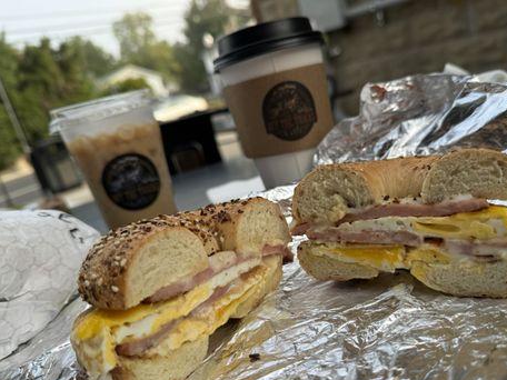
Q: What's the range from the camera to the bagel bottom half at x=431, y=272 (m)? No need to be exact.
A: 0.31 m.
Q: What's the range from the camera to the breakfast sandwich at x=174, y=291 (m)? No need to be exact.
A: 0.30 m.
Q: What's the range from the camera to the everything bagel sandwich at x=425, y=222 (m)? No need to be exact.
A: 0.31 m.
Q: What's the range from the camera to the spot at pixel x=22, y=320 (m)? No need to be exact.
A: 0.35 m.
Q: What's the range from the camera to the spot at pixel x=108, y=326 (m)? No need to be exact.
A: 0.28 m.
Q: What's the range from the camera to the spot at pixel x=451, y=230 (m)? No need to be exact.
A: 0.31 m.
